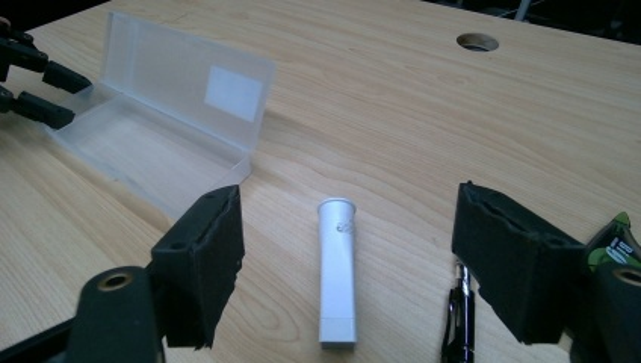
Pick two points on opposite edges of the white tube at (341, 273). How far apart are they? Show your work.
Physical size: about 1.9 cm
Edge pixels: (321, 273), (355, 273)
Size in the image = 355 - 321 = 34 px
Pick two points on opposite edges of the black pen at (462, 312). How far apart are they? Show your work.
Physical size: about 1.4 cm
Edge pixels: (448, 312), (473, 312)
Size in the image = 473 - 448 = 25 px
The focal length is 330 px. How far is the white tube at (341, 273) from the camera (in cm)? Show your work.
Depth = focal length * physical size / size in the image = 330 * 1.9 / 34 = 18.4 cm
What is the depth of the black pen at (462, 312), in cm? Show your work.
Depth = focal length * physical size / size in the image = 330 * 1.4 / 25 = 18.5 cm
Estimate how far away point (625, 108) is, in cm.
30.8
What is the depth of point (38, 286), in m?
0.21
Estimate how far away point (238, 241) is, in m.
0.09
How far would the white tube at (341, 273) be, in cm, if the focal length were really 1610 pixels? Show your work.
Depth = focal length * physical size / size in the image = 1610 * 1.9 / 34 = 90.0 cm
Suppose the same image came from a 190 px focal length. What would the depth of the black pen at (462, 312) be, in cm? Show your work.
Depth = focal length * physical size / size in the image = 190 * 1.4 / 25 = 10.6 cm
